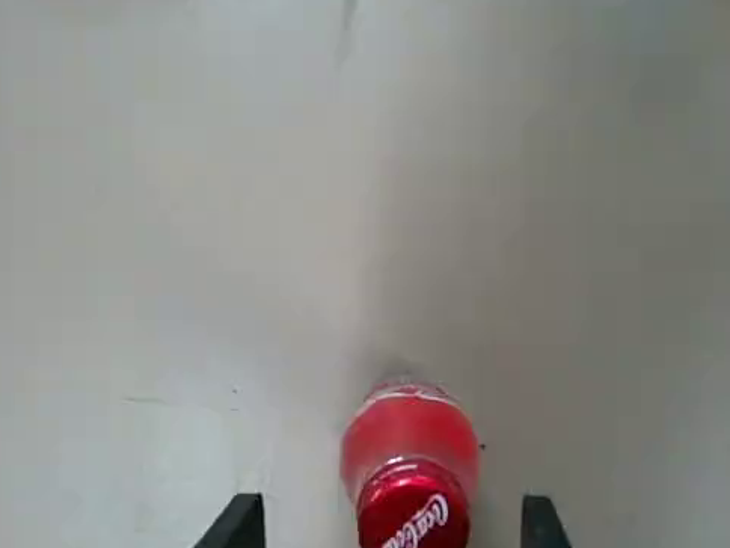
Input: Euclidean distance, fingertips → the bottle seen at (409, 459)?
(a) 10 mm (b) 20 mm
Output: b
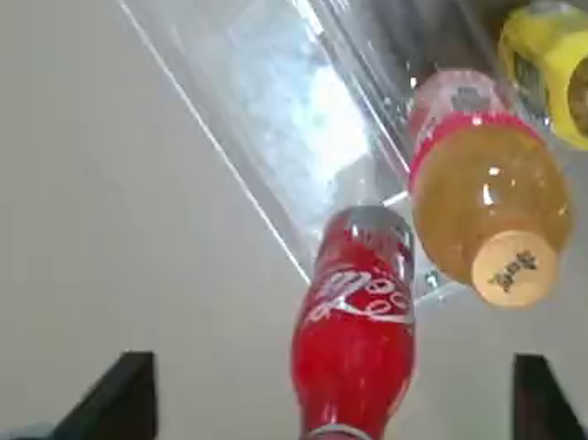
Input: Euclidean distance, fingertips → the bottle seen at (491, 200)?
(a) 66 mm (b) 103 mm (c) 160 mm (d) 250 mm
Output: b
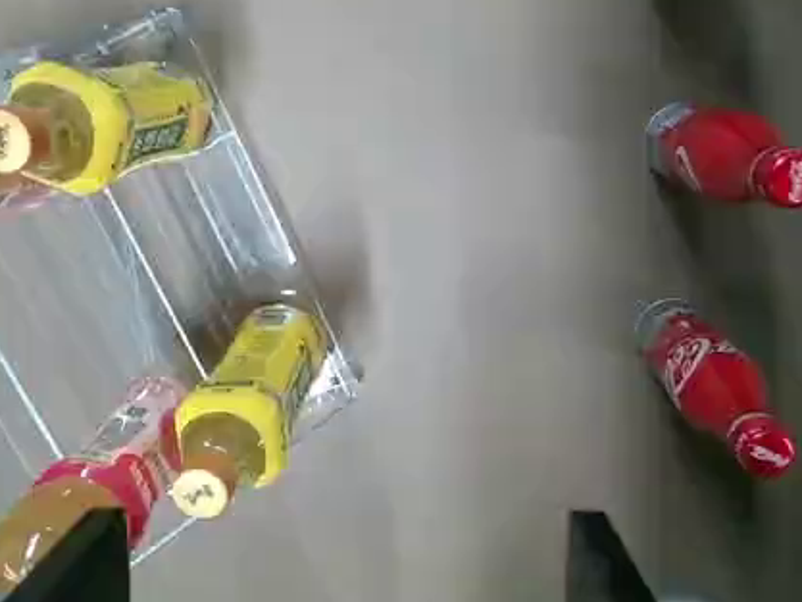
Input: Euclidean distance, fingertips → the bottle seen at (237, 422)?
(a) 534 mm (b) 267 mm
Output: b
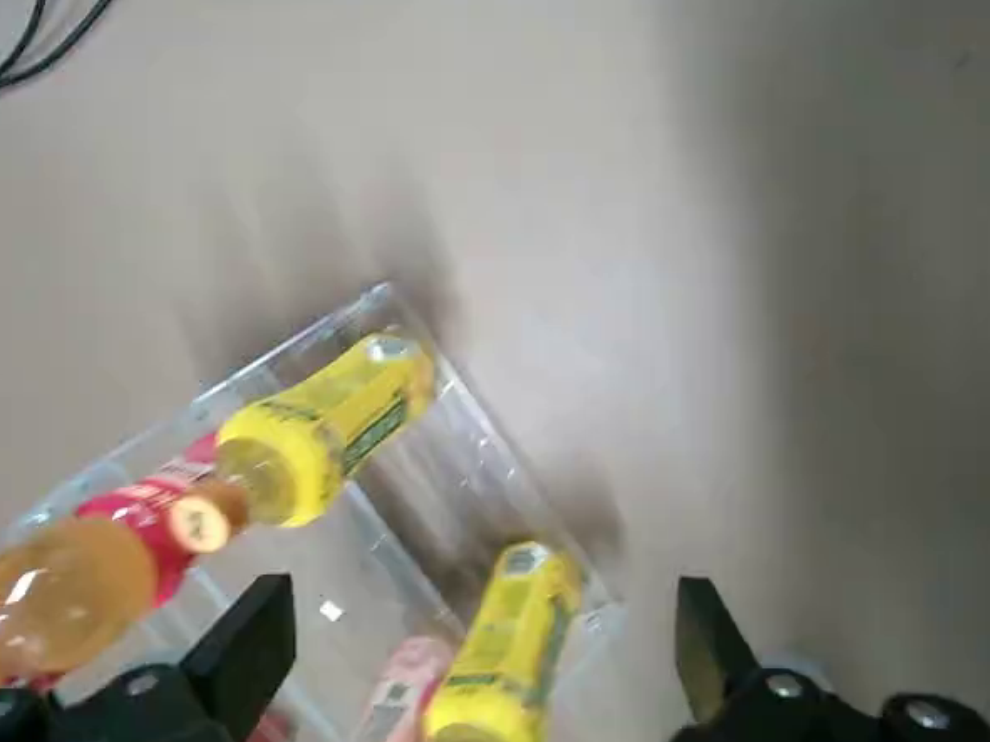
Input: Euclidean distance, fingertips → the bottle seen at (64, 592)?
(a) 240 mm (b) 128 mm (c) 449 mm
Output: a
